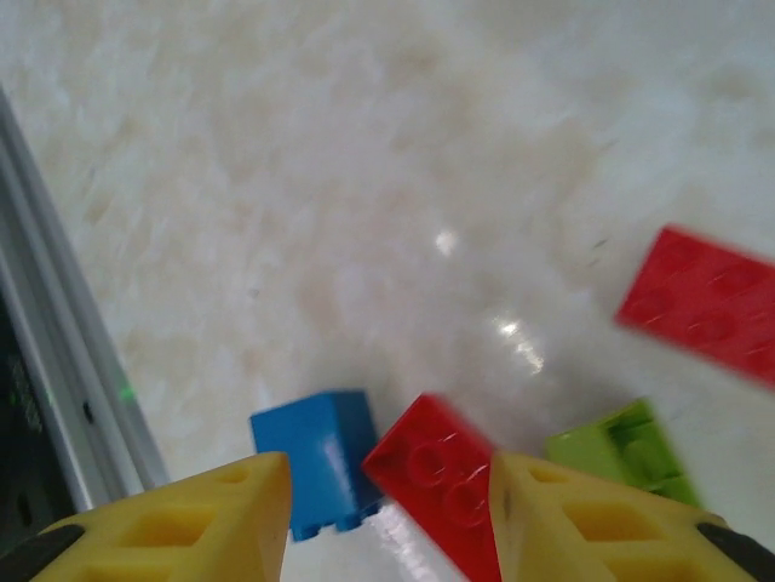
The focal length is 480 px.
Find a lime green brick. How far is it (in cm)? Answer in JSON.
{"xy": [625, 454], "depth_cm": 13.3}
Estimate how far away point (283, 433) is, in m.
0.157
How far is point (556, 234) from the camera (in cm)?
17.0
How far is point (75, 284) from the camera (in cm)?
25.8
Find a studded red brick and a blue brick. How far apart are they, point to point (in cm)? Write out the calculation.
Studded red brick: at (442, 478), depth ≈ 14.8 cm
Blue brick: at (319, 461), depth ≈ 15.1 cm
Gap across the image ≈ 3.9 cm
Depth gap = 15.1 - 14.8 = 0.3 cm
Straight-line distance = √(gap across the image² + depth gap²) = √(3.9² + 0.3²) = 3.9 cm
